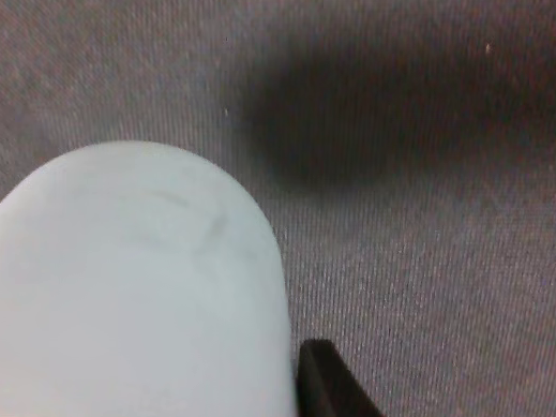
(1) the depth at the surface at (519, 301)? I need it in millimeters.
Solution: Depth: 275 millimeters.
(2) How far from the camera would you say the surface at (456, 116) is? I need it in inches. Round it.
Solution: Looks like 10 inches.
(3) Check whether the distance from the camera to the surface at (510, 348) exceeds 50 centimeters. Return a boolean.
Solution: false
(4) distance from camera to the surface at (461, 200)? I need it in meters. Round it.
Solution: Roughly 0.26 meters from the viewpoint.
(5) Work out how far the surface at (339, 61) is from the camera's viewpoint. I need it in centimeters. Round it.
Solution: Roughly 24 centimeters from the viewpoint.
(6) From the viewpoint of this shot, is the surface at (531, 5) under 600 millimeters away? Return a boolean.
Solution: true
